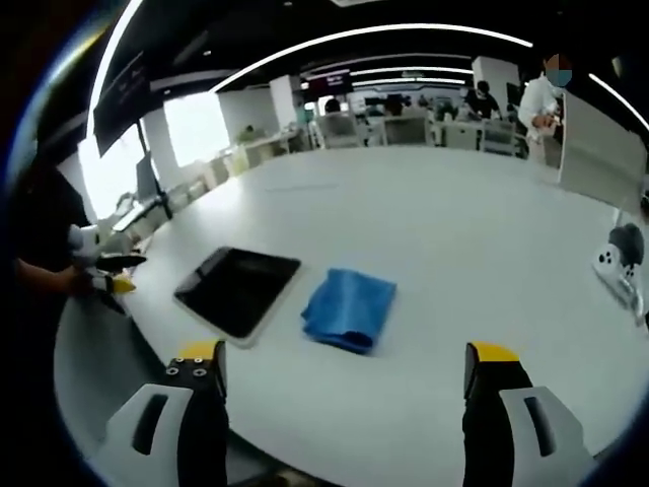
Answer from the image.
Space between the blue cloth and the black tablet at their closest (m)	0.06 metres
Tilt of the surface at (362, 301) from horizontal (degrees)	15 deg
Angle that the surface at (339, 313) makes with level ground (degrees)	28 deg
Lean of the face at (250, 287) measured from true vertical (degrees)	89 deg
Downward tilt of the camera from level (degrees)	34 deg
